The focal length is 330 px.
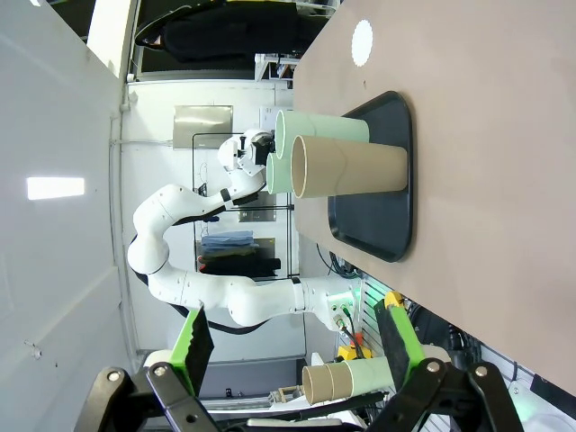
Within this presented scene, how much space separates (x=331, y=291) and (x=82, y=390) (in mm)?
2840

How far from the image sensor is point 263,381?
5101 millimetres

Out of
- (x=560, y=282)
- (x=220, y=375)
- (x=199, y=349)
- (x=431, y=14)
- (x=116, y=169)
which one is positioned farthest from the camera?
(x=220, y=375)

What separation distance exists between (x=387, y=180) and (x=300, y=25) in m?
2.231

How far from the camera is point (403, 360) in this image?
0.113m

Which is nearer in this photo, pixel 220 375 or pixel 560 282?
pixel 560 282

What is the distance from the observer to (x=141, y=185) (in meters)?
4.268

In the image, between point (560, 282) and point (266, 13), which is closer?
point (560, 282)

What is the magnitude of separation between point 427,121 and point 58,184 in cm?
301.3

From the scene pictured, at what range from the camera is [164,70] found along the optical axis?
435.4cm

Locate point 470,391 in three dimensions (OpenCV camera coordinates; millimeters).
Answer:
(63, 57, 92)

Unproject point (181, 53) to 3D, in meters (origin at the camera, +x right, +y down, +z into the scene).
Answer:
(-0.850, -1.359, 2.239)

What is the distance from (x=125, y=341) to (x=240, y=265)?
6.620ft

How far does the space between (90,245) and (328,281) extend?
3104 mm

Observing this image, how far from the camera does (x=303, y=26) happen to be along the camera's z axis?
2144 mm

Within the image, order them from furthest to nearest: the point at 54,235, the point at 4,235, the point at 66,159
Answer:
the point at 66,159
the point at 54,235
the point at 4,235

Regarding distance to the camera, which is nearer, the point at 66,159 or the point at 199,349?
the point at 199,349

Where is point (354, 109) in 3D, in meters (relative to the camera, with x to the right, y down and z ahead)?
(0.121, -0.218, 0.577)

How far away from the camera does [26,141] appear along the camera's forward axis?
1795mm

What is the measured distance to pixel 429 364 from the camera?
0.334 ft

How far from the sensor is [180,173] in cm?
439.0

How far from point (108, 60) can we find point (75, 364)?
12.383 ft

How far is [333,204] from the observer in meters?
0.747
